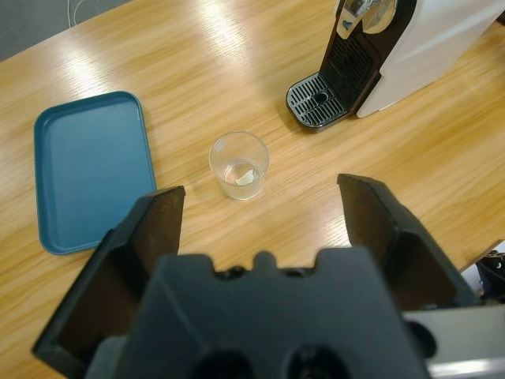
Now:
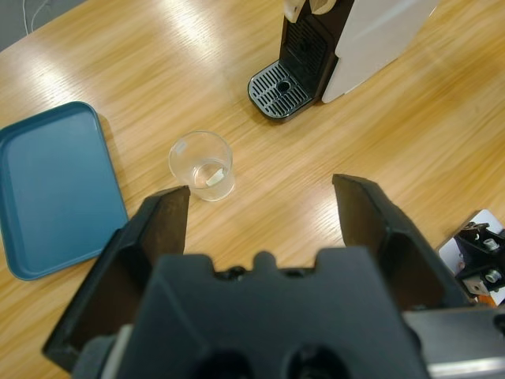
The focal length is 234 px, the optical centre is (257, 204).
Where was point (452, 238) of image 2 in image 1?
[474, 263]
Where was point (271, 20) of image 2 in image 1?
[313, 33]
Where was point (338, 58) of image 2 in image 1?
[381, 76]
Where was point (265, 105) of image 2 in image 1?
[301, 113]
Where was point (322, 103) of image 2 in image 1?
[356, 118]
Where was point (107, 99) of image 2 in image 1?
[150, 92]
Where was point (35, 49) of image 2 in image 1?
[86, 37]
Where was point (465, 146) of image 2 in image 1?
[494, 175]
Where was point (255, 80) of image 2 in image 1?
[294, 88]
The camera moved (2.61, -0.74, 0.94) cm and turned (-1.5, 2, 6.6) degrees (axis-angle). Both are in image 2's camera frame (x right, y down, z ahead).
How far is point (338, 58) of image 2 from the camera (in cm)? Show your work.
In image 1: (381, 76)
Lens distortion: small
Corrected for the turn = (381, 76) rotated by (1.5, -2, -6.6) degrees = (357, 57)
Parallax in x = 357 − 338 = 19 px
Pixels from centre = 357 − 257 = 100 px
Depth = (focal length × move right − pixels from centre × move ahead) ÷ parallax = (234 × 2.61 − 100 × 0.94) ÷ 19 = (610.74 − 94) ÷ 19 = 516.74 ÷ 19 = 27.2 cm
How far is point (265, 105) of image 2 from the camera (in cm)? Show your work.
In image 1: (301, 113)
Lens distortion: small
Corrected for the turn = (301, 113) rotated by (1.5, -2, -6.6) degrees = (282, 102)
Parallax in x = 282 − 265 = 17 px
Pixels from centre = 282 − 257 = 25 px
Depth = (focal length × move right − pixels from centre × move ahead) ÷ parallax = (234 × 2.61 − 25 × 0.94) ÷ 17 = (610.74 − 23.5) ÷ 17 = 587.24 ÷ 17 = 34.5 cm
